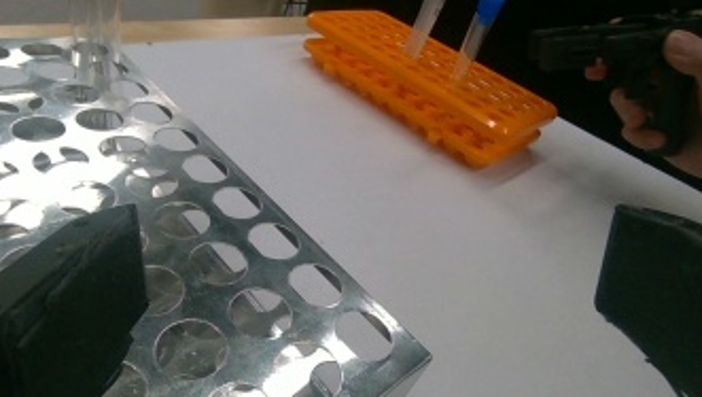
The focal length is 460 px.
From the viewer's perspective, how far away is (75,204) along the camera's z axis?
15.0 cm

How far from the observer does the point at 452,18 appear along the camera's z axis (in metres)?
1.29

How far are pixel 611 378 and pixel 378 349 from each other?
0.19 m

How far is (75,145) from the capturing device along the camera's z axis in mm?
173

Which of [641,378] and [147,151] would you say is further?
[641,378]

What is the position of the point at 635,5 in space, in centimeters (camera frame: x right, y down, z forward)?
(56.2, -38.3, 95.7)

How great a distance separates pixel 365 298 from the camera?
0.16 metres

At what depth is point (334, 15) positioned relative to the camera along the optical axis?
495mm

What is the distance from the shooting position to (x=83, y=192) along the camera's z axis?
0.15m

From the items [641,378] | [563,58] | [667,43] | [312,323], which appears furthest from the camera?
[563,58]

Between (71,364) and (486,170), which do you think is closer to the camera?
(71,364)

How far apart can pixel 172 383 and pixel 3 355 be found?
0.07m

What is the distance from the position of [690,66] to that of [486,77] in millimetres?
169

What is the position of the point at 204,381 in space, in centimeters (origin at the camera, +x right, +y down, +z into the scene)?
(-3.8, 4.8, 11.7)

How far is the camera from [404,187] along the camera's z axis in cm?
36.0

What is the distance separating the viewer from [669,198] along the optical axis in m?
0.48

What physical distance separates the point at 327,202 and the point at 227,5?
1686 mm

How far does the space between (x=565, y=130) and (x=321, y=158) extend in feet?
1.10

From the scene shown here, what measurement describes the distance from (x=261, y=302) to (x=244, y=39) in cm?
42.7

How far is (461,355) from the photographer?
24.6 cm

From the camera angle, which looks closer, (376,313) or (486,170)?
(376,313)

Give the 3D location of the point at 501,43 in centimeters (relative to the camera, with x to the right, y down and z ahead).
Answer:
(37.9, -39.1, 120.0)

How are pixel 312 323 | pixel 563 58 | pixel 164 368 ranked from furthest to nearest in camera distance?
pixel 563 58, pixel 312 323, pixel 164 368
